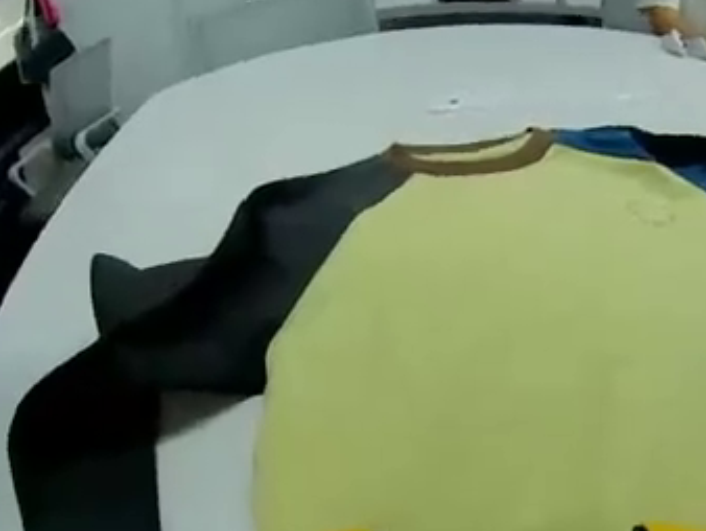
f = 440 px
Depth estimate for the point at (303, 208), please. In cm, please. 29.1 cm or so.
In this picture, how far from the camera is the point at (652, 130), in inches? Its depth is about 14.1 in.
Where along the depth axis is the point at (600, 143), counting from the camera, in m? Roughly 0.304 m from the viewpoint.
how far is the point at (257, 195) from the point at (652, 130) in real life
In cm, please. That's roughly 37.2 cm.
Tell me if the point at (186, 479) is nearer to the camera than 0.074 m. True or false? false
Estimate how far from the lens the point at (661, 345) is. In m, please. That's 0.162 m.
